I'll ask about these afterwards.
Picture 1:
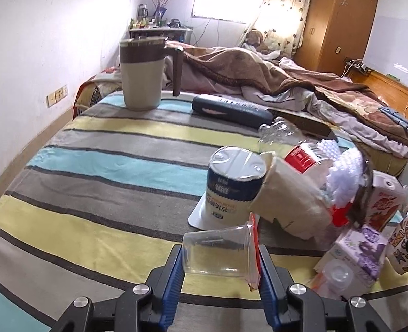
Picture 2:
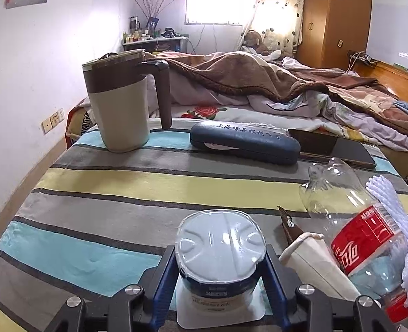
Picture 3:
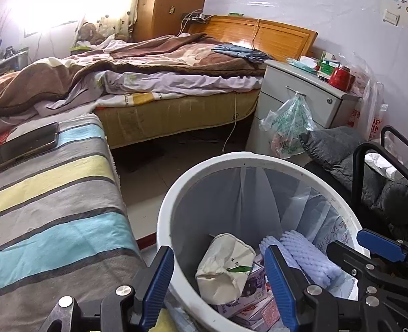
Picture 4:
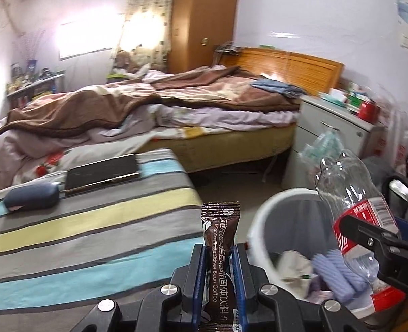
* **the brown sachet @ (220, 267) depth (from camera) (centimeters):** 10.0
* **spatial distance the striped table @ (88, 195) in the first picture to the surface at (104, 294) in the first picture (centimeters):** 10.6
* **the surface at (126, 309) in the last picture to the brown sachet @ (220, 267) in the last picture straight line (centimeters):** 5.5
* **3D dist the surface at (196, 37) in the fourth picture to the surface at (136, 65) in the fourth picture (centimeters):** 92.7
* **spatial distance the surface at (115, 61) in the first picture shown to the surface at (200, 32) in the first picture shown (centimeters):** 119.6
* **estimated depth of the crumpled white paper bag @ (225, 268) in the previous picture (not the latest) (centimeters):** 19.6
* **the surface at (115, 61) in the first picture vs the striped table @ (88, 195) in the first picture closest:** striped table @ (88, 195) in the first picture
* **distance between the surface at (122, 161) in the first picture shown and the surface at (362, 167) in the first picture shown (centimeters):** 26.3
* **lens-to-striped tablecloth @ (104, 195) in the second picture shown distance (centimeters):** 20.5
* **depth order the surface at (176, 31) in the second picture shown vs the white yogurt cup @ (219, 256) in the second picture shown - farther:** surface at (176, 31) in the second picture shown
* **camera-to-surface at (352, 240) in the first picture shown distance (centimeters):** 13.0
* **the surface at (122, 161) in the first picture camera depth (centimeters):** 24.1
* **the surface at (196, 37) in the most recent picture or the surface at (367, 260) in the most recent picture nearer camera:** surface at (367, 260) in the most recent picture
